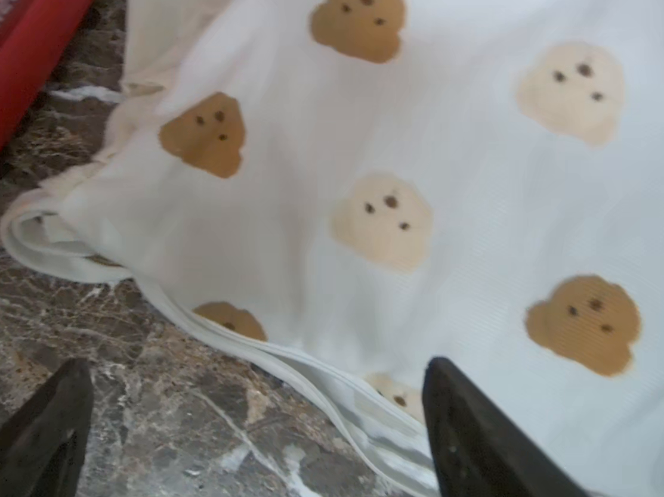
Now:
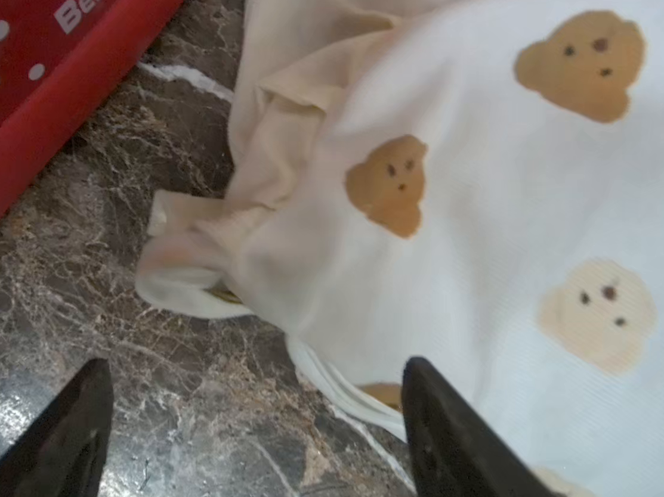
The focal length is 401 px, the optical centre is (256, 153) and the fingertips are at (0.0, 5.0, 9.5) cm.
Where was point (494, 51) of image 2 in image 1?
[290, 17]
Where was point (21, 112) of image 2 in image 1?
out of view
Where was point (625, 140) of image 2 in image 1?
[396, 74]
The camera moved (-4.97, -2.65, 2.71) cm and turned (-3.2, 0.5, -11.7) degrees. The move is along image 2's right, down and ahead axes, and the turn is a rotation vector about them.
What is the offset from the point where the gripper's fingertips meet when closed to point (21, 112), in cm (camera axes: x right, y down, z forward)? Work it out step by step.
Same point in image 1: out of view, so can't triangulate
Depth ≈ 13.8 cm
Right of the camera = (x - centre x) · depth / focal length = (21 - 256) · 13.8 / 401 = -8.1 cm
Down from the camera = (y - centre y) · depth / focal length = (112 - 153) · 13.8 / 401 = -1.4 cm
From the fingertips = (right, down, depth) - fingertips = (-8.1, -1.4, 13.8) - (0.0, 5.0, 9.5) = (-8.1, -6.4, 4.3) cm
Would closing now pinch that exact spot? no
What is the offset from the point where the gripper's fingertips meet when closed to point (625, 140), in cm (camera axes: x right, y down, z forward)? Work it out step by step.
Same point in image 1: (396, 74)
Lens distortion: small
Without the rotation = (396, 74) rotated by (3.2, -0.5, 11.7) degrees = (409, 81)
Parallax in x = 409 - 625 = -216 px
Pixels from centre = 409 - 256 = 153 px
Depth = (focal length · move right - pixels from centre · move ahead) / parallax = (401 · (-4.97) - 153 · 2.71) / (-216) = (-1992.97 - 414.63) / (-216) = -2407.6 / (-216) = 11.1 cm
Right of the camera = (x - centre x) · depth / focal length = (625 - 256) · 11.1 / 401 = 10.2 cm
Down from the camera = (y - centre y) · depth / focal length = (140 - 153) · 11.1 / 401 = -0.4 cm
From the fingertips = (right, down, depth) - fingertips = (10.2, -0.4, 11.1) - (0.0, 5.0, 9.5) = (10.2, -5.4, 1.6) cm
Would closing now pinch that exact spot? no
